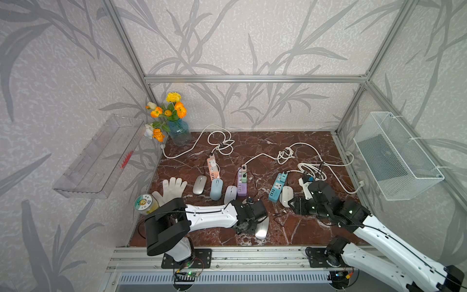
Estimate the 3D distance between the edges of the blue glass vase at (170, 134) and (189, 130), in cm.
11.5
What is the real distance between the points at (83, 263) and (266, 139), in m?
1.011
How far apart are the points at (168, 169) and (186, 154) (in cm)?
14.1
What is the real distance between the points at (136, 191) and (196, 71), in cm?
70.2
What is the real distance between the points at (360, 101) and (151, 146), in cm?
126.9
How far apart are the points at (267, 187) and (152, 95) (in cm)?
82.9
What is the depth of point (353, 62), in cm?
91.9
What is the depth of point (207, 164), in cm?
103.5
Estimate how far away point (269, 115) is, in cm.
118.9
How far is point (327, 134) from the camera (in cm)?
121.7
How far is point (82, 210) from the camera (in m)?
0.631
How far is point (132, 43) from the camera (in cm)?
83.4
